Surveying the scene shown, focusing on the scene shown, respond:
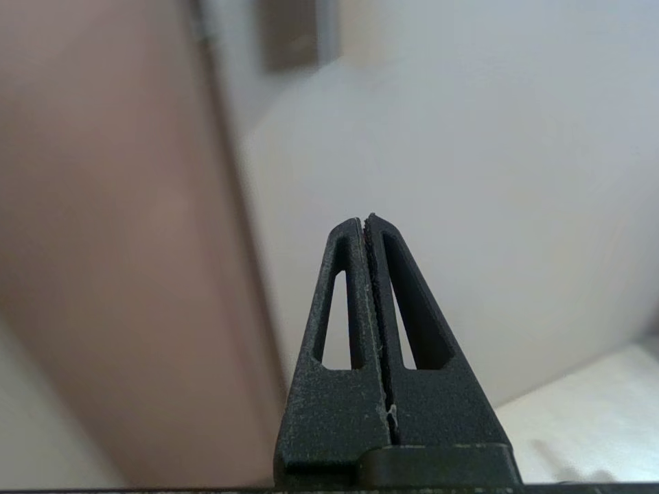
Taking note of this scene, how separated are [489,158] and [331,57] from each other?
0.260 metres

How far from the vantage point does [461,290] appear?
0.752 metres

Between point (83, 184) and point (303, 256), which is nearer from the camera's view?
point (83, 184)

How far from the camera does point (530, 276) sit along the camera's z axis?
0.779 metres

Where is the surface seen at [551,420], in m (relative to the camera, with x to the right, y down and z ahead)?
(0.478, 0.375, 0.955)

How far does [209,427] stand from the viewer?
0.787m

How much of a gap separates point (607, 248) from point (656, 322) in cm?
39.6

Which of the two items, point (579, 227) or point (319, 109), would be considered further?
point (579, 227)

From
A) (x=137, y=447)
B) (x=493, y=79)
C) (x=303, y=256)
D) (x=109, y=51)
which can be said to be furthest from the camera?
(x=137, y=447)

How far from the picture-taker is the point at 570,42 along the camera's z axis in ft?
1.644

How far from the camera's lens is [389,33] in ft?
1.466

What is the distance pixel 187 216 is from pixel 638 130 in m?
0.616

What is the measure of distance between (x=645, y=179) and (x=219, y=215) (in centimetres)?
64.5

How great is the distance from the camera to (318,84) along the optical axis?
46.1 centimetres

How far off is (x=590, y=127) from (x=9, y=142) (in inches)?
26.61

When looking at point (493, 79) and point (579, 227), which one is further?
point (579, 227)

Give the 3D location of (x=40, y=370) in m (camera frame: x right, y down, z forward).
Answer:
(-0.394, 0.169, 0.596)

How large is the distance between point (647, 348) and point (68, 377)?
1199 mm

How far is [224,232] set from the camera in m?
0.552

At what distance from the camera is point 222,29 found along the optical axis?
1.344 ft

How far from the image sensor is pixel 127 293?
0.568m

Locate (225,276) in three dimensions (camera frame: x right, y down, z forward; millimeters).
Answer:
(-140, 40, 599)

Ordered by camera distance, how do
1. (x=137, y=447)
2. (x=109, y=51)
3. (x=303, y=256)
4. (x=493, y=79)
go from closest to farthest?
(x=109, y=51), (x=493, y=79), (x=303, y=256), (x=137, y=447)
